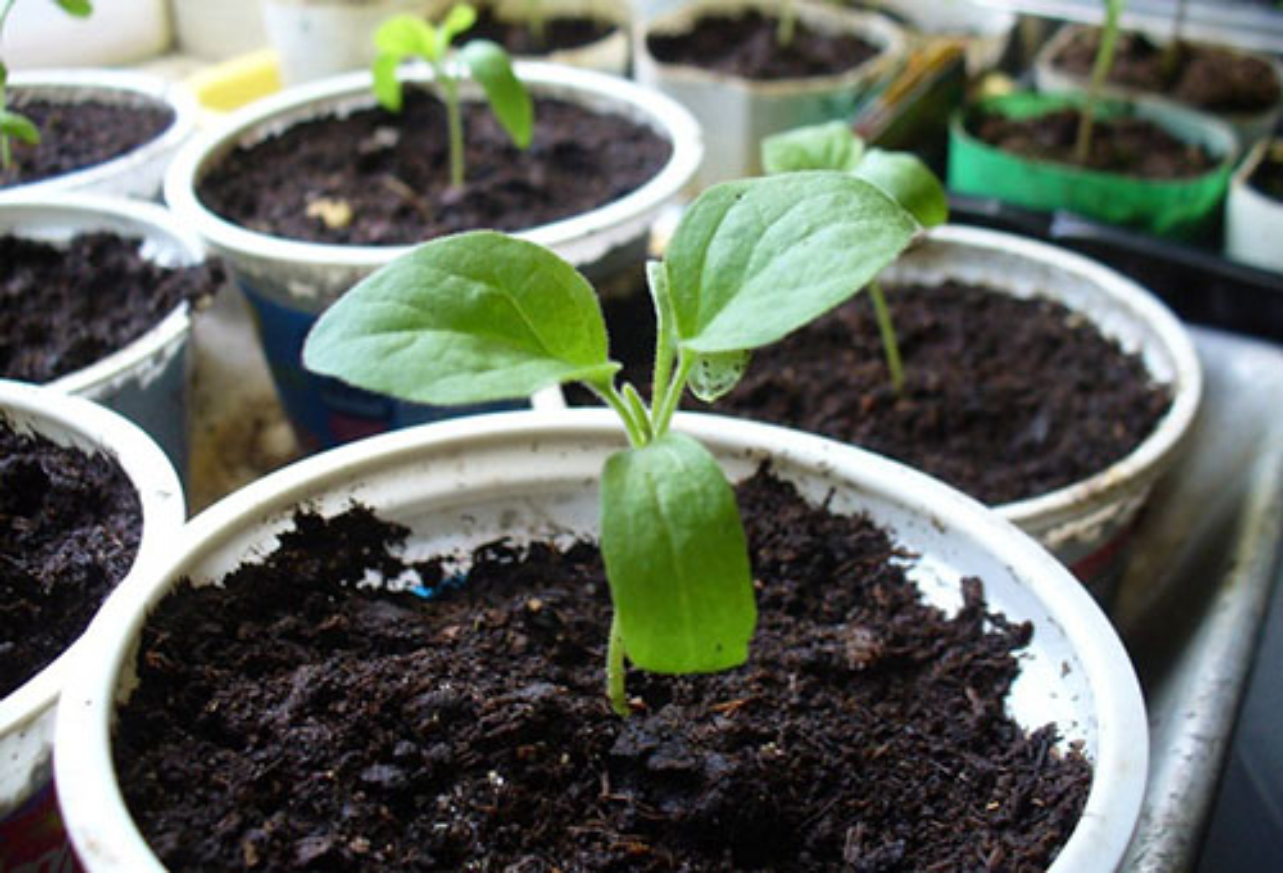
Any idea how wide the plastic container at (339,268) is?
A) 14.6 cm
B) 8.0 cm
B

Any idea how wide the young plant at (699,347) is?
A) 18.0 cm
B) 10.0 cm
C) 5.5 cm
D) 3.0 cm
C

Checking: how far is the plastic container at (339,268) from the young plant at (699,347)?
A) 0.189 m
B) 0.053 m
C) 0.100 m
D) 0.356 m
C

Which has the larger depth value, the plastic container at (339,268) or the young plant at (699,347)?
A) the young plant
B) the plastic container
B

